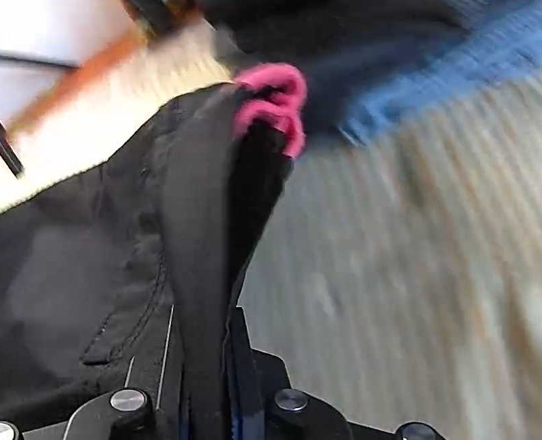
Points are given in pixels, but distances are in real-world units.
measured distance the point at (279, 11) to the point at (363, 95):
3 inches
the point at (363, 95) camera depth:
9 inches
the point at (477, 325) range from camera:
7 inches
